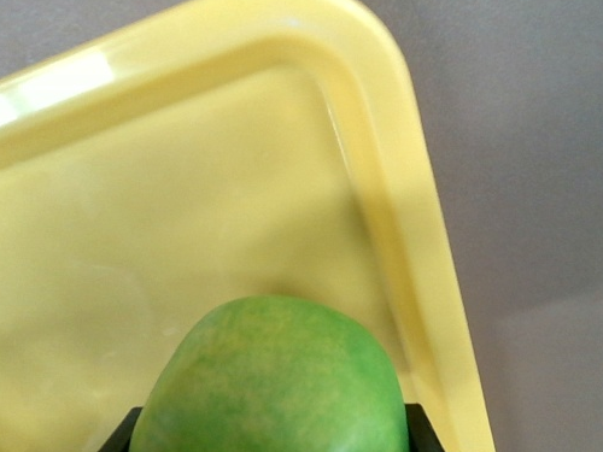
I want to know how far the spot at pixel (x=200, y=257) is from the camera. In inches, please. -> 7.1 inches.
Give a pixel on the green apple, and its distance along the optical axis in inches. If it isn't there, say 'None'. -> (x=271, y=421), 4.0 inches
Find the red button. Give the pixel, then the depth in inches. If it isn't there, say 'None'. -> None
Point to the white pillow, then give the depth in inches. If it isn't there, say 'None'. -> None
